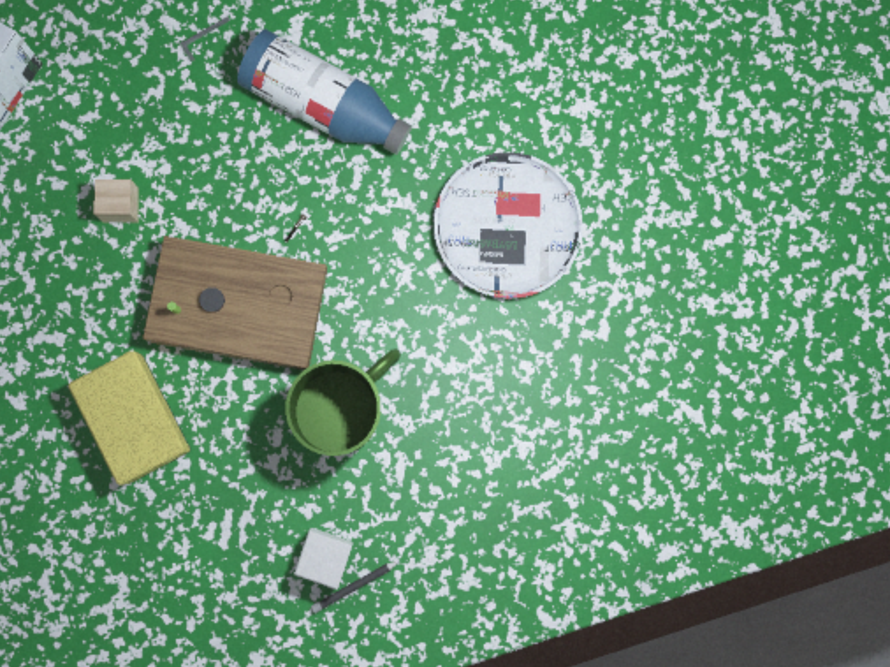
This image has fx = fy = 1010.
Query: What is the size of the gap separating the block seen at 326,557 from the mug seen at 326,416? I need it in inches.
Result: Roughly 2.6in
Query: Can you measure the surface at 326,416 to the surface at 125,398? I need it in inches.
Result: Roughly 7.0in
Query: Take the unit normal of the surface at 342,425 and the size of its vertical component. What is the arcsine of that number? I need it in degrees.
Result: Roughly 90 degrees
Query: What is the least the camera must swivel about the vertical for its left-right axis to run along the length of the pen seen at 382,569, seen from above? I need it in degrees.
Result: Roughly 30 degrees
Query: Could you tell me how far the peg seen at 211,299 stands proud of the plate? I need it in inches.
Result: Roughly 0.3in
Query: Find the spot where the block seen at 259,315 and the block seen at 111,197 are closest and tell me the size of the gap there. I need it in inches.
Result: Roughly 1.5in
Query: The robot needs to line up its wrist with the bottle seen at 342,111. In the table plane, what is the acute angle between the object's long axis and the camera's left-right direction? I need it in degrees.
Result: Roughly 29 degrees
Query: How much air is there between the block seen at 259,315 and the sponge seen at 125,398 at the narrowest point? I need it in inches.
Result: Roughly 0.5in
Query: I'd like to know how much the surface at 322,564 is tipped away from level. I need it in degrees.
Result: Roughly 0 degrees
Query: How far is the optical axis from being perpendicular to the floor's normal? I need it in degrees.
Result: Roughly 82 degrees
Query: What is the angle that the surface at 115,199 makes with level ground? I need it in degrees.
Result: Roughly 0 degrees
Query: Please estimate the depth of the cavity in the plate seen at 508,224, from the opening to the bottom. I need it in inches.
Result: Roughly 0.6in
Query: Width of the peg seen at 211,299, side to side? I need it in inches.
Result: Roughly 0.9in
